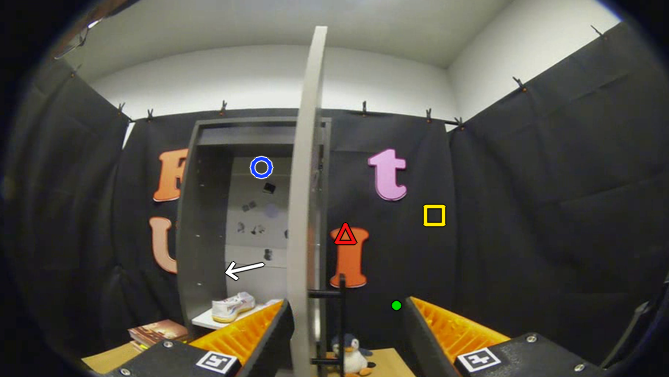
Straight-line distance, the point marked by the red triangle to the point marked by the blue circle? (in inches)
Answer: 16.4
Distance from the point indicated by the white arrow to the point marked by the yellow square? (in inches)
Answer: 32.5
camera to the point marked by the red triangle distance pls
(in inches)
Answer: 34.5
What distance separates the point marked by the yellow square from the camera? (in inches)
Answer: 35.8
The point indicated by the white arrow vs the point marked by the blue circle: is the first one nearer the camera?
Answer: Yes
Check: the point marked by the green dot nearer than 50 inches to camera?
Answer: Yes
